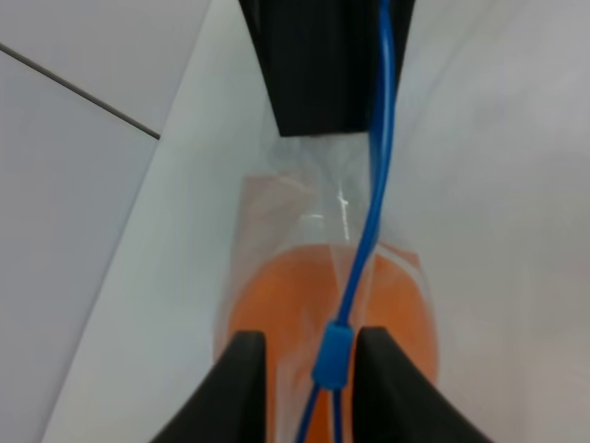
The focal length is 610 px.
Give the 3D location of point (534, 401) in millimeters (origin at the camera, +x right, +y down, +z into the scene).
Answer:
(100, 75, 255)

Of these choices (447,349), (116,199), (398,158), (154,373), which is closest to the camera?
(447,349)

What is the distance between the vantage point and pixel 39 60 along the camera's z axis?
465 millimetres

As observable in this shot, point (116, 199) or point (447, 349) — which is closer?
point (447, 349)

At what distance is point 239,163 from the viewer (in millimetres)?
467

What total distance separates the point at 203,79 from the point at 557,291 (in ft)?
1.275

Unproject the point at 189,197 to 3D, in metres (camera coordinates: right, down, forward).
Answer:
(-0.086, -0.019, 0.498)

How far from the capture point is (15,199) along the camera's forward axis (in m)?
0.466

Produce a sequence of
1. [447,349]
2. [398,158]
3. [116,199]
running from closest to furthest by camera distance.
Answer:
[447,349], [398,158], [116,199]

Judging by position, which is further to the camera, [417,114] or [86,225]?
[86,225]

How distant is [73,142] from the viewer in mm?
499

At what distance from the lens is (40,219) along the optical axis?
0.483 meters

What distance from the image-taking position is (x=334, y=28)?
0.385 ft

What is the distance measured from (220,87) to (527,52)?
0.925 ft

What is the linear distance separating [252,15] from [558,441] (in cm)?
20.8

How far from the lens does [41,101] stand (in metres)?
0.474

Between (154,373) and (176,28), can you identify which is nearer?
(154,373)

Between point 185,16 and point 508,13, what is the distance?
328 mm

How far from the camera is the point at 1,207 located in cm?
45.8

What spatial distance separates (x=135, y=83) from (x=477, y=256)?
1.175 ft

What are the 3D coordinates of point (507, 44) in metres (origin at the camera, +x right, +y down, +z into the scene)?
(0.116, -0.097, 0.336)

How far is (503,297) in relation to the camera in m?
0.281

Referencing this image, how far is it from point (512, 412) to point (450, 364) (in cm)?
3.6
